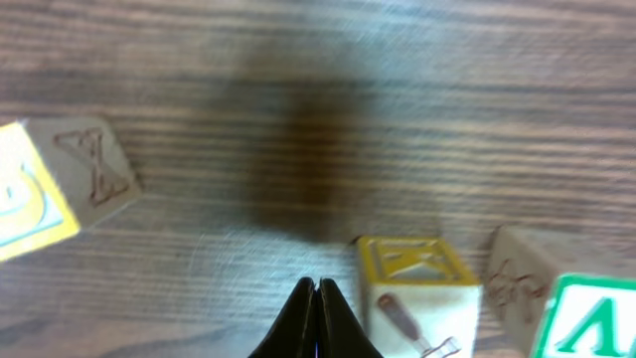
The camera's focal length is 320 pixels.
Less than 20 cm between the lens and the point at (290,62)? yes
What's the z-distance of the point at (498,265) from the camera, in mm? Depth: 108 mm.
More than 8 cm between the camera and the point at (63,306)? yes
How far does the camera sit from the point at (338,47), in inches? About 4 in.
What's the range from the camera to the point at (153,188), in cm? The depth is 11 cm.
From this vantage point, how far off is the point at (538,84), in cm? Close to 10 cm.
